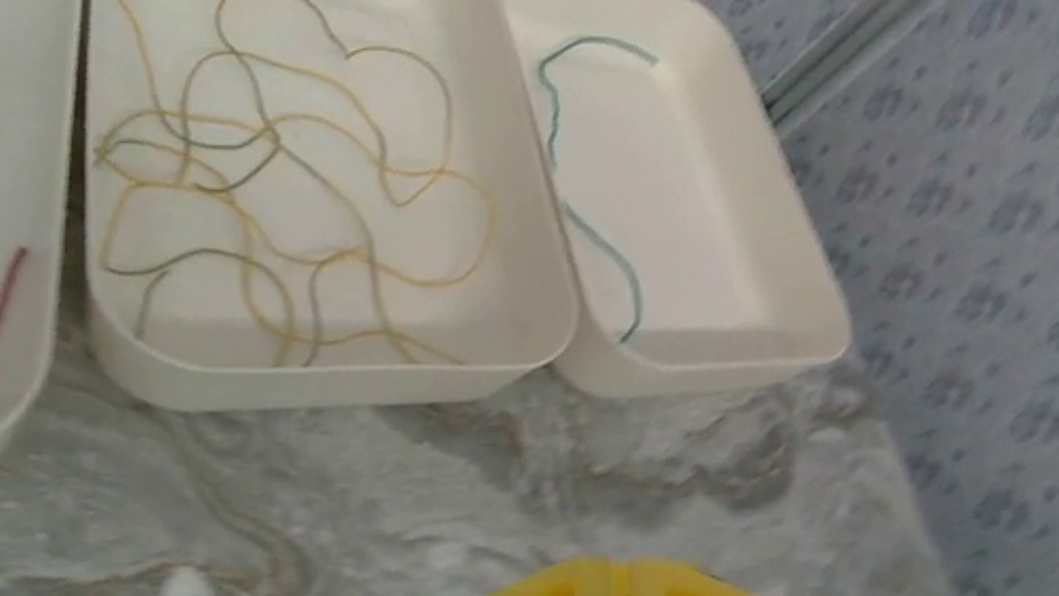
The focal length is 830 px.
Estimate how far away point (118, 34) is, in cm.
48.7
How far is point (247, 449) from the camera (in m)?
0.427
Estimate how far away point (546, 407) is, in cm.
54.6
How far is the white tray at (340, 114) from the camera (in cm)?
48.4
